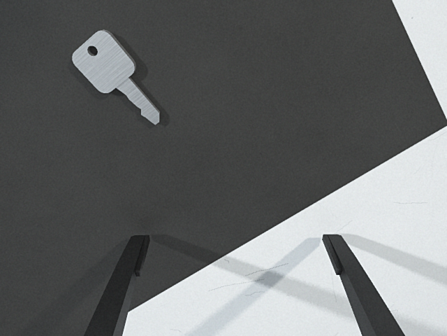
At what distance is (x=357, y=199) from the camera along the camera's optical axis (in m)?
0.172

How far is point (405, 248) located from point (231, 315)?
119 mm

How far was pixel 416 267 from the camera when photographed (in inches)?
7.83

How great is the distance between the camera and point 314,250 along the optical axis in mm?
190

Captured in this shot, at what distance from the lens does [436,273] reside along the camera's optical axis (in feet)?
0.661

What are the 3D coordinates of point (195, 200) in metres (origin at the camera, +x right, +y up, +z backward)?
(-0.015, -0.017, -0.170)

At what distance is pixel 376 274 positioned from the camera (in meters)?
0.201

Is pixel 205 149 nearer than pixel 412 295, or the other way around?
pixel 205 149

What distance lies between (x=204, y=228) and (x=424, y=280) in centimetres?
14.5

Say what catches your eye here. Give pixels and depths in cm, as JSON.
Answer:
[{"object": "key", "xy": [112, 71], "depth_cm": 13.3}]

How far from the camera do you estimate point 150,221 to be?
0.176 m

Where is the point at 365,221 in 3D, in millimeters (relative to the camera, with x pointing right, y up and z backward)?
(79, -30, -180)

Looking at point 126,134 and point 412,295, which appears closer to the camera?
point 126,134

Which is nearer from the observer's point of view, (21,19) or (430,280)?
(21,19)

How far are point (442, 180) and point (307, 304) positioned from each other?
0.368 ft

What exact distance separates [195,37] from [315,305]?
18.3 cm

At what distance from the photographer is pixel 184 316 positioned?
8.61 inches

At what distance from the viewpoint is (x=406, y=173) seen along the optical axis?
16.4 centimetres
